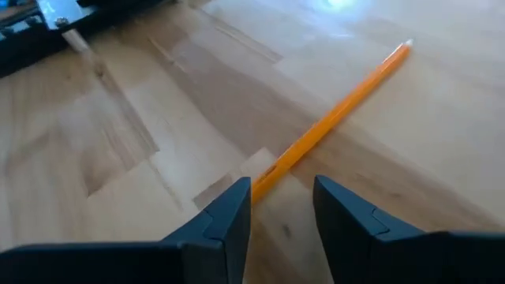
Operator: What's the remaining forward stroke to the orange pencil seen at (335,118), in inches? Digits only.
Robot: 1.2
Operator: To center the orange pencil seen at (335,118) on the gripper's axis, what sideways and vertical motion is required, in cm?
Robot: 3.0 to the right, then 2.2 up
